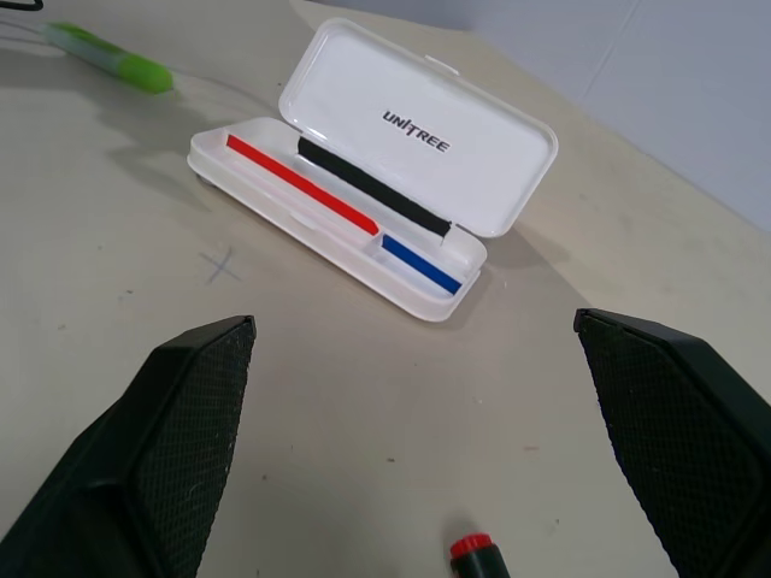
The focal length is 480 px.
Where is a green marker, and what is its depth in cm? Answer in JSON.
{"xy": [111, 55], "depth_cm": 34.6}
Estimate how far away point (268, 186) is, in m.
0.290
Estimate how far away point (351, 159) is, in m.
0.303
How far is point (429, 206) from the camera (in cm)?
29.7
